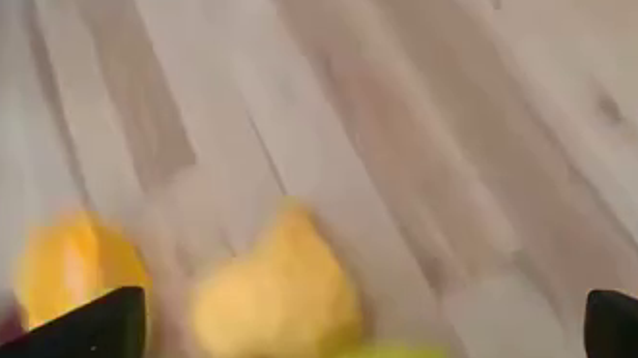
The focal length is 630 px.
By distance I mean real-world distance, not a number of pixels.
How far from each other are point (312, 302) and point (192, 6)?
0.239 meters

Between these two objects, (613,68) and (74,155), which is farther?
(74,155)

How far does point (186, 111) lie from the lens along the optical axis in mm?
390

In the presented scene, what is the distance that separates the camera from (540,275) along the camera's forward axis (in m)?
0.257

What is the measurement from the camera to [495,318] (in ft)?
0.861

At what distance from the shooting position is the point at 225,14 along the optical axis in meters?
0.392

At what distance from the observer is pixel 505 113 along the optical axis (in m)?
0.282

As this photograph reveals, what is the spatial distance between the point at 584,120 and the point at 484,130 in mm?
42

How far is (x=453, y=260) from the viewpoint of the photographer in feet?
0.913

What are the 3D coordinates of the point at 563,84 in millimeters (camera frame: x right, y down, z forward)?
(105, -40, 271)

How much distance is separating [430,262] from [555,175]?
0.216ft

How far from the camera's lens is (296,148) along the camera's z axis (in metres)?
0.338

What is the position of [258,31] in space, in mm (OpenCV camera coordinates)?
(-36, -87, 374)

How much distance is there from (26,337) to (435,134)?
239mm

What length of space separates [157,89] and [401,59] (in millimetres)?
173

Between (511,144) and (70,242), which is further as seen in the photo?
(70,242)

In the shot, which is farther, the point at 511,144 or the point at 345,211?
the point at 345,211

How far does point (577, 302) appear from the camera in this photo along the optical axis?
0.812ft

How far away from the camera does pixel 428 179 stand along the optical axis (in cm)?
29.4

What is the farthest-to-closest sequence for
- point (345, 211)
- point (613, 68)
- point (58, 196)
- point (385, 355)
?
point (58, 196) > point (345, 211) > point (613, 68) > point (385, 355)

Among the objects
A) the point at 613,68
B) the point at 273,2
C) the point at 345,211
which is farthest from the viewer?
the point at 273,2

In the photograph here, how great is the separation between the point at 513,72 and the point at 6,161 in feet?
1.278

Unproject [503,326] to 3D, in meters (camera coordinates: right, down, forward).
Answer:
(0.077, 0.061, 0.260)
